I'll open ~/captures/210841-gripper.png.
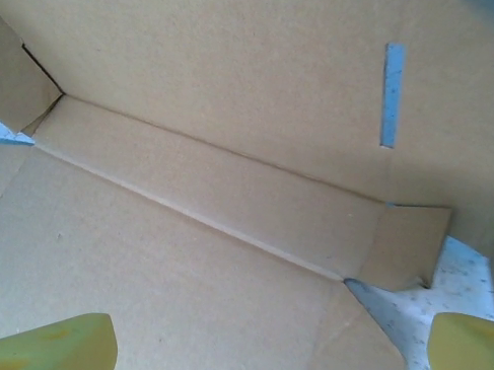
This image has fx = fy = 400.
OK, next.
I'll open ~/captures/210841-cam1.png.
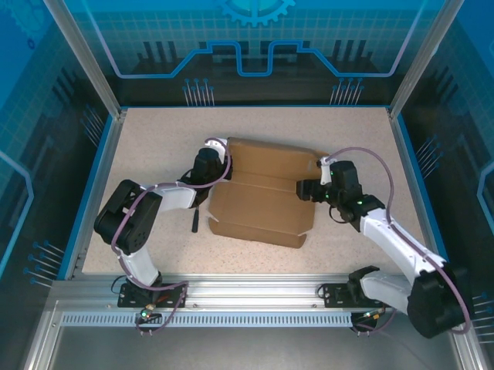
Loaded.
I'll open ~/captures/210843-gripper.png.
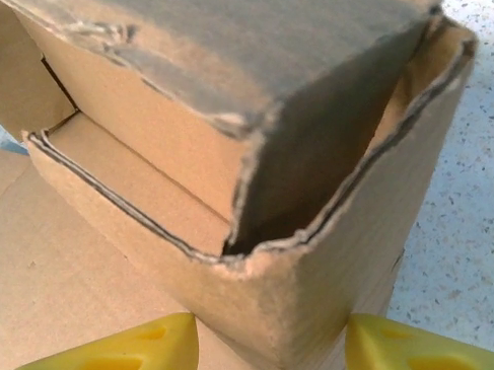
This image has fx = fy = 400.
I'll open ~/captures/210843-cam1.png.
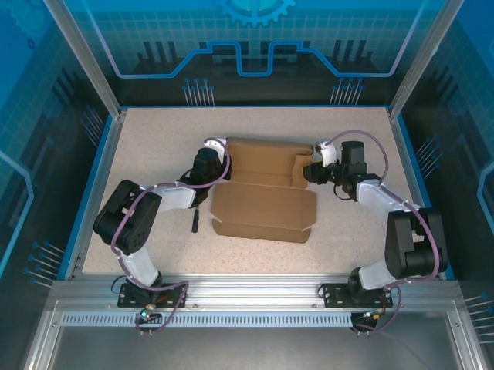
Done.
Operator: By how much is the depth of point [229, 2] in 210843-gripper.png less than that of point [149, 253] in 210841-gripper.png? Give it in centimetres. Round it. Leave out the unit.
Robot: 18
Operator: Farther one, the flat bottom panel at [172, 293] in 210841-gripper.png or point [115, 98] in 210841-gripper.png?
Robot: point [115, 98] in 210841-gripper.png
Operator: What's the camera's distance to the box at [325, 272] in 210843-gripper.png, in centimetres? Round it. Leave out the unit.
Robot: 7
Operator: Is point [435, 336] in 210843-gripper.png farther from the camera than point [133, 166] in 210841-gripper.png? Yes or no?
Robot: no
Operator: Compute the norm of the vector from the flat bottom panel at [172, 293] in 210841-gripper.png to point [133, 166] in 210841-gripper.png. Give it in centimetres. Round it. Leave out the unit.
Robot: 10
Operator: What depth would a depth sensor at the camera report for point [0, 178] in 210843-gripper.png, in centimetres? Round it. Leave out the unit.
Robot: 32
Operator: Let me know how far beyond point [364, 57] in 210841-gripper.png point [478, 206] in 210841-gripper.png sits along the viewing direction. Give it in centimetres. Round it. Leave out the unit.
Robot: 4
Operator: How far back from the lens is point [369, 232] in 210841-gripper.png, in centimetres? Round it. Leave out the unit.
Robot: 22
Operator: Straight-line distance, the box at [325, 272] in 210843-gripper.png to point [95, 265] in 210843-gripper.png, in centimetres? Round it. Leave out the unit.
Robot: 23
